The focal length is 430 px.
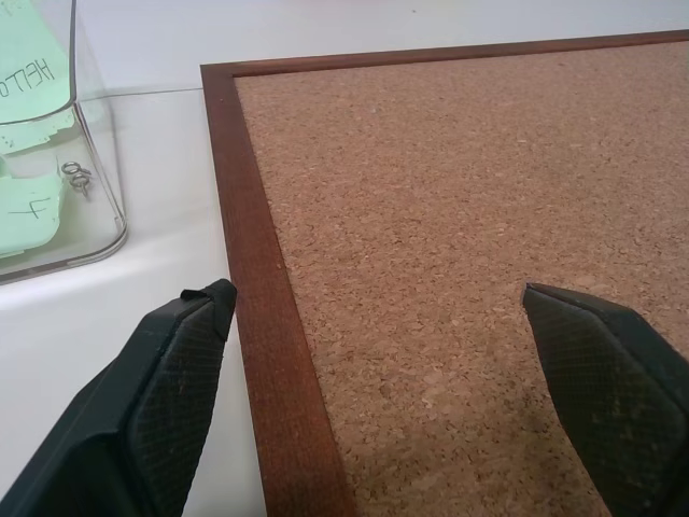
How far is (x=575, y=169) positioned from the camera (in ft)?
0.614

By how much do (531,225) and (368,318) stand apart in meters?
0.077

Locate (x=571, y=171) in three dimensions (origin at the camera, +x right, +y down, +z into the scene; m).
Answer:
(0.100, -0.041, 0.186)

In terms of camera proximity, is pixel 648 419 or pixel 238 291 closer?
pixel 648 419

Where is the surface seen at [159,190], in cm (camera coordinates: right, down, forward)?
(-8.1, -3.2, 18.6)

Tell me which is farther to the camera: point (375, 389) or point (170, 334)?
point (375, 389)

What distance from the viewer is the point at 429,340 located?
121 mm

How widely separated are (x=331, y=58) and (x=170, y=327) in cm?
24.5

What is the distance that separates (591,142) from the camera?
0.675ft

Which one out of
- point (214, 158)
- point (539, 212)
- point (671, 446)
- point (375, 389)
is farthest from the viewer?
point (214, 158)

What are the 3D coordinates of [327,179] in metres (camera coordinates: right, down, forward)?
(-0.007, -0.035, 0.178)

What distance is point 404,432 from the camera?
0.103m

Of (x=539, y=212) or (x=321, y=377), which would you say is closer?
(x=321, y=377)

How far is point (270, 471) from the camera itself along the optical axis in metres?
0.096

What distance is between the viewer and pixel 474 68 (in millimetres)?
273

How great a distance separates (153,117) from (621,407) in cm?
24.7

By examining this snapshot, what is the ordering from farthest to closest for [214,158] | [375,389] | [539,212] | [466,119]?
[466,119] → [214,158] → [539,212] → [375,389]

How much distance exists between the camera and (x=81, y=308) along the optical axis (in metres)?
0.141

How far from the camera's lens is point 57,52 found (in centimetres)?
20.3

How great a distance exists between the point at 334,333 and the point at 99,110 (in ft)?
0.684

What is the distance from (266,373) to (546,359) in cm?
6.8

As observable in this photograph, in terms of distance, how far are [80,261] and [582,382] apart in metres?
0.163

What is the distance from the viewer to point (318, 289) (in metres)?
0.134
